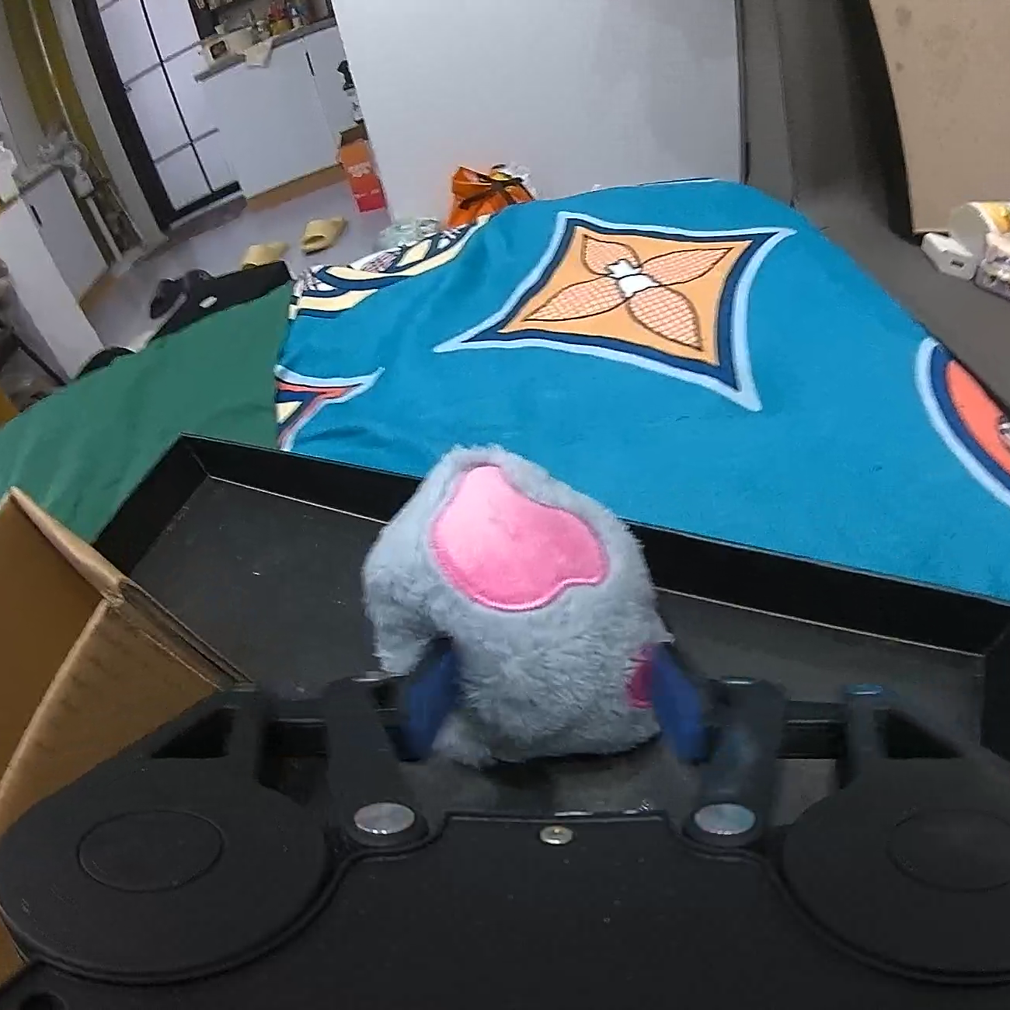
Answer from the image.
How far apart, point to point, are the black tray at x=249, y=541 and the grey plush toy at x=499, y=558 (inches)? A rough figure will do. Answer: 8 inches
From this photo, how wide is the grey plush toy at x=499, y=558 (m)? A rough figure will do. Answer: 0.07 meters
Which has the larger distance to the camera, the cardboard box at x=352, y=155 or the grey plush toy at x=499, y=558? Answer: the cardboard box
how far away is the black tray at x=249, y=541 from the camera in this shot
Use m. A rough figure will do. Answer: 0.26 meters
